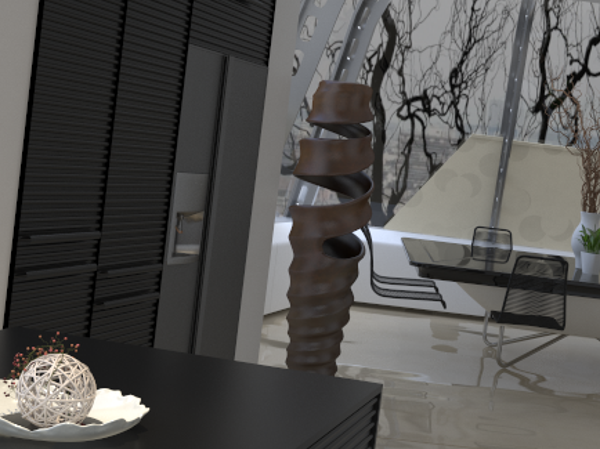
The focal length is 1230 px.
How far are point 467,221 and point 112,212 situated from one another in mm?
7395

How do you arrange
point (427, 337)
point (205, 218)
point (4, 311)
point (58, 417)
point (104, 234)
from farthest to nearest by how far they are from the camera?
point (427, 337) → point (205, 218) → point (104, 234) → point (4, 311) → point (58, 417)

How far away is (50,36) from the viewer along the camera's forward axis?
4.18 meters

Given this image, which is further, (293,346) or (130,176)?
(293,346)

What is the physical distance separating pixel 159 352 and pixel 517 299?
5559 millimetres

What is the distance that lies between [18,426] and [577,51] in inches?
384

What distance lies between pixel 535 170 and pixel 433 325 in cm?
194

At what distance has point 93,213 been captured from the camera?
4.66 meters

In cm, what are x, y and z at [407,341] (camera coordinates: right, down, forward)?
(85, 93, 964)

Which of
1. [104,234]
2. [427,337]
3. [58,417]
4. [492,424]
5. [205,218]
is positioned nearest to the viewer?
[58,417]

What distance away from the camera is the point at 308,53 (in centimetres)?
986

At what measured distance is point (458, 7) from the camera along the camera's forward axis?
36.6 feet

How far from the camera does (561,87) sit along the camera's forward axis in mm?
11359

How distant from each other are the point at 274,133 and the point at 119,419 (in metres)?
4.37

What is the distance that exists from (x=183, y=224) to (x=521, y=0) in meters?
6.31

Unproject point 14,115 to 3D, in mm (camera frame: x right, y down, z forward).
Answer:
(-914, -353, 4051)

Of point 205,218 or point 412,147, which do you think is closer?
point 205,218

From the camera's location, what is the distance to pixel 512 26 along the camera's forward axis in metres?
11.2

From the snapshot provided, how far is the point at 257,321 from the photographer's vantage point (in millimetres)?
6644

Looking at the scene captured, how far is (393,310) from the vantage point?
1156 centimetres

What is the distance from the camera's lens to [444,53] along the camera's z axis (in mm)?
11356

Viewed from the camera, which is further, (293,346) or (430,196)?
(430,196)

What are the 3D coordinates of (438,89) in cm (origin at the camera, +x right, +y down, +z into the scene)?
(131, -128, 1147)
